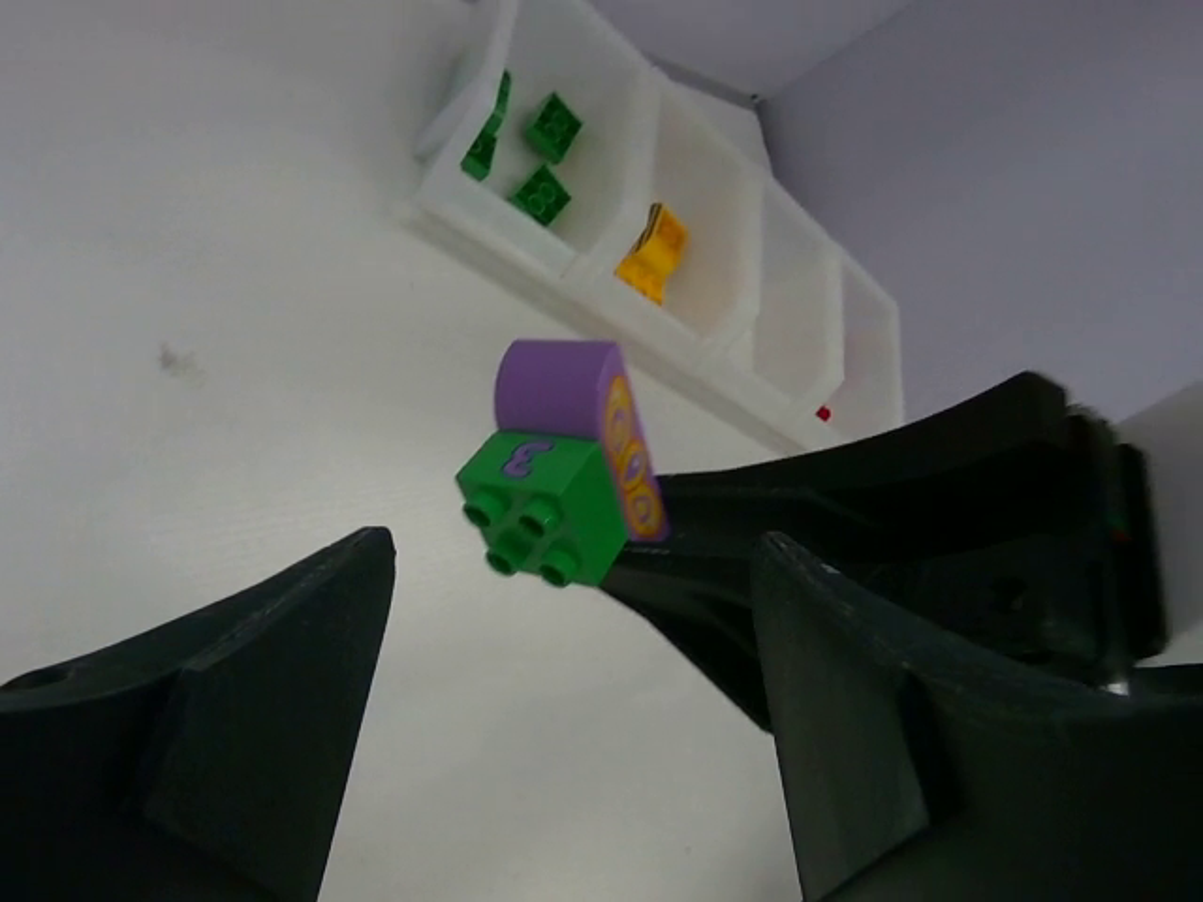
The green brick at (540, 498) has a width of 1.5 inches.
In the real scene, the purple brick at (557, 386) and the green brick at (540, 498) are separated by 1.1 inches, point to point.
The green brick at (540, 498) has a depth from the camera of 6.5 inches.
